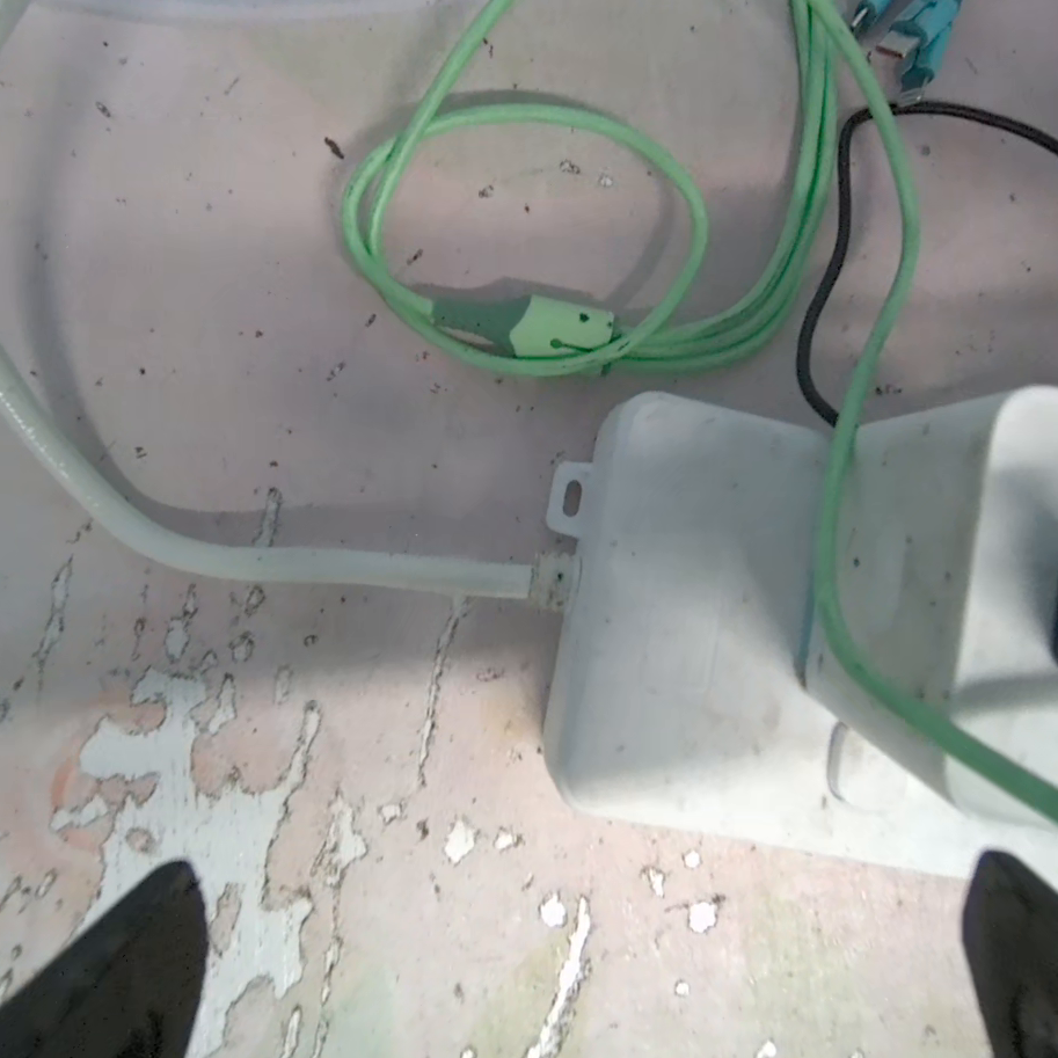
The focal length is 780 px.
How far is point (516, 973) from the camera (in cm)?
17.1
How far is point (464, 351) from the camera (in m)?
0.177
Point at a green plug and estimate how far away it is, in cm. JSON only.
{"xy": [534, 325], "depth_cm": 17.6}
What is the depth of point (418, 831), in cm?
17.1
